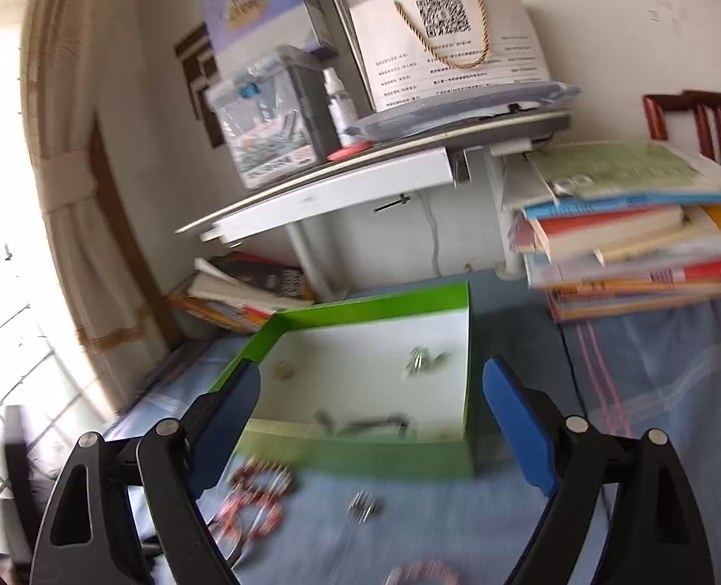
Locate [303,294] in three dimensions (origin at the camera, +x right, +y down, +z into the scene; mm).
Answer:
(-102, 4, 566)

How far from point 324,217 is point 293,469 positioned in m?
0.450

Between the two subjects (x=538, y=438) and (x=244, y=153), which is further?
(x=244, y=153)

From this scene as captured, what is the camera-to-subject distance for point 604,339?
265 mm

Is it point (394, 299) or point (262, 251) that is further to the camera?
point (262, 251)

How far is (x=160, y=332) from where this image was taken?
0.548 meters

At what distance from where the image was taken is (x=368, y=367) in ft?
1.283

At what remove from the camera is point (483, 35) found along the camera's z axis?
0.274 metres

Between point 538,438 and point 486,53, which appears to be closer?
point 538,438

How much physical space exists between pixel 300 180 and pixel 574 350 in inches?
12.77

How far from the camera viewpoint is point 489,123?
209 mm

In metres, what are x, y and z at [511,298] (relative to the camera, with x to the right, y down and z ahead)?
(0.206, 0.011, 0.402)

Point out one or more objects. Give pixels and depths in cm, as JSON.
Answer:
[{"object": "green box", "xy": [378, 462], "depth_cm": 22.4}]

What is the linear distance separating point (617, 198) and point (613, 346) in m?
0.151

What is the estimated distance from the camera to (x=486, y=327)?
14.50 inches

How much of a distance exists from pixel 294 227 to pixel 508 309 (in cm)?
36.9

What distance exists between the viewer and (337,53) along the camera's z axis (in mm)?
420

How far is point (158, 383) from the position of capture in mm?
521
